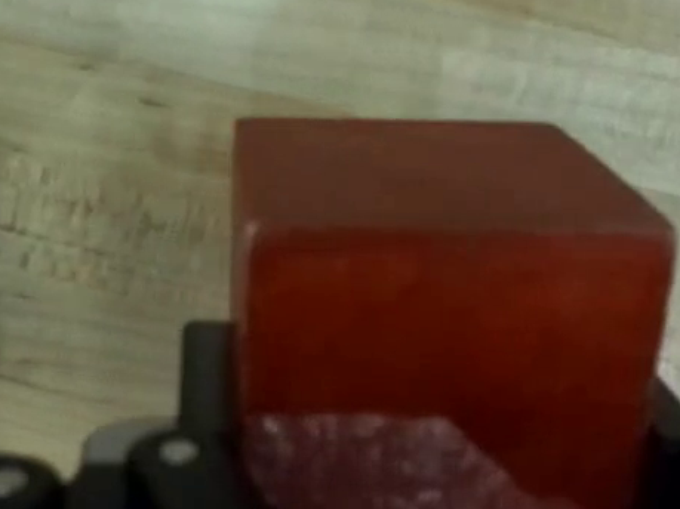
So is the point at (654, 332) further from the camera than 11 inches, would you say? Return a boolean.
False

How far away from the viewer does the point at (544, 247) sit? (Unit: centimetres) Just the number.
12.4

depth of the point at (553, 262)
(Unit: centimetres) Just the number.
12.4

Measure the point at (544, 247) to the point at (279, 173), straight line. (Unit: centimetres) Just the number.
3.8

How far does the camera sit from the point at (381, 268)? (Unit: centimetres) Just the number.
12.3

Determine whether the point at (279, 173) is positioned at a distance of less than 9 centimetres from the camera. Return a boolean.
False

